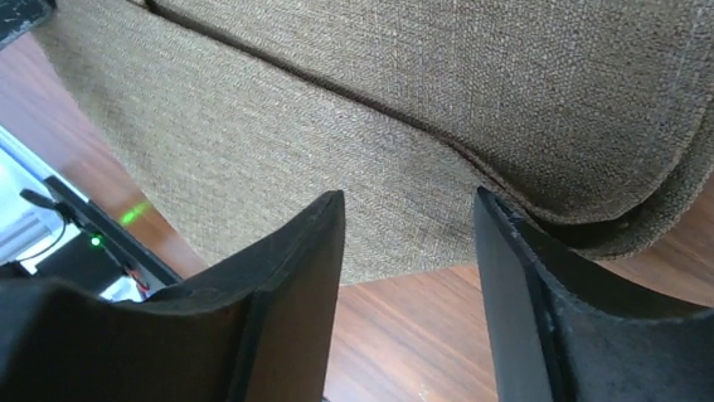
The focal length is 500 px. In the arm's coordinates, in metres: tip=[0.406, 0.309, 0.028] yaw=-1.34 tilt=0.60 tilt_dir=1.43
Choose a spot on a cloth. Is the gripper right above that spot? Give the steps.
Cloth: pixel (555, 5)
Going straight down, the gripper lands at: (428, 177)
Gap right in the image ≈ 0.031 m
Gap up in the image ≈ 0.065 m
Image right, in the arm's axes = (cos(yaw), sin(yaw)) = (cos(-1.34), sin(-1.34)) = (0.229, -0.973)
Image up, in the arm's axes = (-sin(yaw), cos(yaw)) = (0.973, 0.229)
Move = gap right * image right + gap up * image up = 0.031 * (0.229, -0.973) + 0.065 * (0.973, 0.229) = (0.070, -0.015) m
New position = tip + move = (0.406, 0.309) + (0.070, -0.015) = (0.476, 0.294) m
Distance to move = sqrt(0.070^2 + (-0.015)^2) = 0.072 m
Lined up (within 0.02 m)? 0.072 >= 0.02, so no
